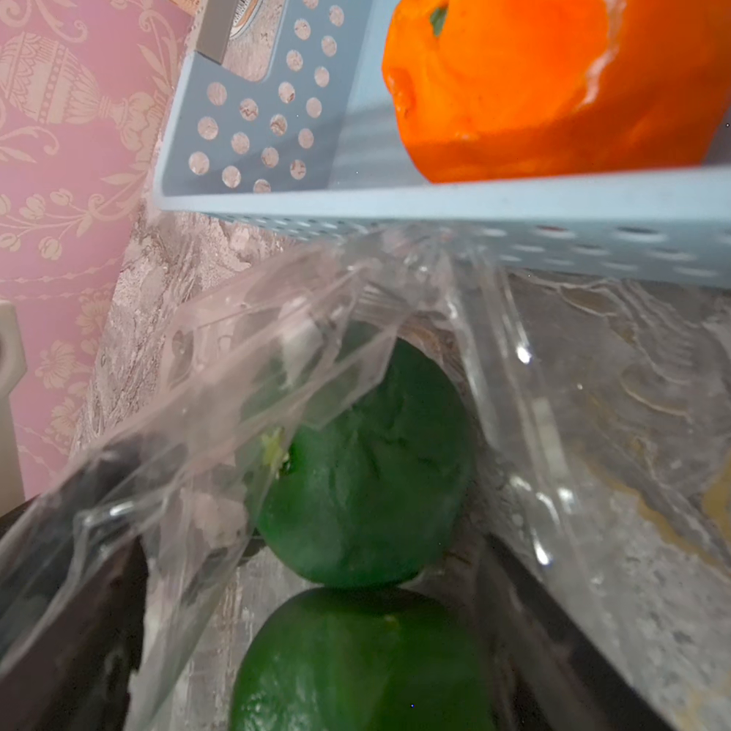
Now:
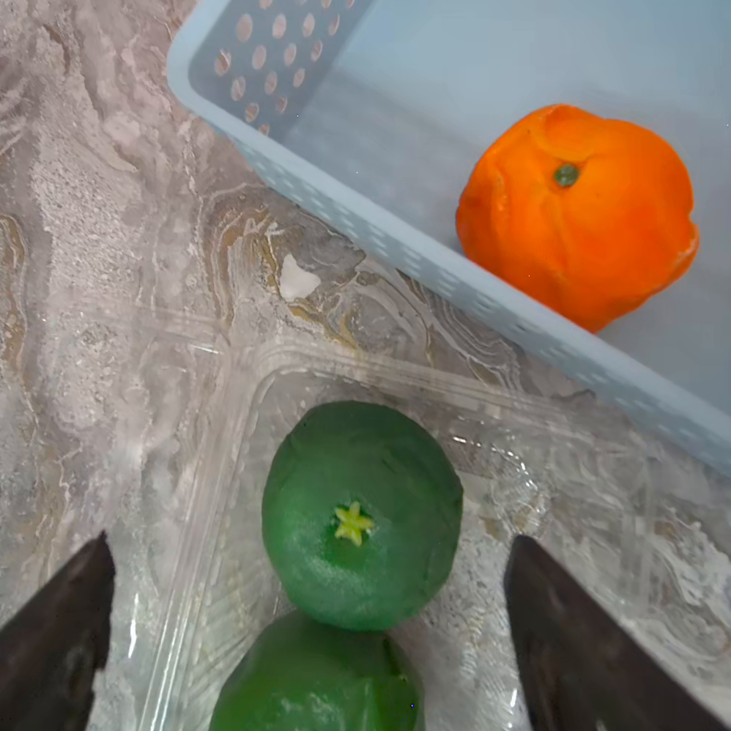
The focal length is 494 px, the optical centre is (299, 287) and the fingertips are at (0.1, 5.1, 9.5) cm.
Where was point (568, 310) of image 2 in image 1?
[507, 172]
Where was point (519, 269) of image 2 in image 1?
[445, 164]
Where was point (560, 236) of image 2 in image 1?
[453, 93]
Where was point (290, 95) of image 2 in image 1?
[304, 157]
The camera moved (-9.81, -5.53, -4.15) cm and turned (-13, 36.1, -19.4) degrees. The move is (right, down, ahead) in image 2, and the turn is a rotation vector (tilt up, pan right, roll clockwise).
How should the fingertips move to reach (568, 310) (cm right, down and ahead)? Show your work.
Match in image 1: (507, 172)
Lens distortion: small
Corrected for the turn = (507, 172) rotated by (13, -36.1, 19.4) degrees = (236, 83)
Parallax in x = 236 - 568 = -332 px
Pixels from centre = 236 - 299 = -63 px
Depth = (focal length × move right - pixels from centre × move ahead) / parallax = (494 × (-9.81) - (-63) × (-4.15)) / (-332) = (-4846.14 - 261.45) / (-332) = -5107.59 / (-332) = 15.4 cm
Right of the camera = (x - centre x) × depth / focal length = (568 - 299) × 15.4 / 494 = 8.4 cm
Down from the camera = (y - centre y) × depth / focal length = (310 - 287) × 15.4 / 494 = 0.7 cm
From the fingertips = (right, down, depth) - fingertips = (8.4, 0.7, 15.4) - (0.1, 5.1, 9.5) = (8.3, -4.4, 5.9) cm
Is that point where the fingertips would close? no
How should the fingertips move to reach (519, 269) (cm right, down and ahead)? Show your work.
Match in image 1: (445, 164)
Lens distortion: small
Corrected for the turn = (445, 164) rotated by (13, -36.1, 19.4) degrees = (184, 42)
Parallax in x = 184 - 519 = -335 px
Pixels from centre = 184 - 299 = -115 px
Depth = (focal length × move right - pixels from centre × move ahead) / parallax = (494 × (-9.81) - (-115) × (-4.15)) / (-335) = (-4846.14 - 477.25) / (-335) = -5323.39 / (-335) = 15.9 cm
Right of the camera = (x - centre x) × depth / focal length = (519 - 299) × 15.9 / 494 = 7.1 cm
Down from the camera = (y - centre y) × depth / focal length = (269 - 287) × 15.9 / 494 = -0.6 cm
From the fingertips = (right, down, depth) - fingertips = (7.1, -0.6, 15.9) - (0.1, 5.1, 9.5) = (7.0, -5.7, 6.4) cm
Is that point where the fingertips would close? no
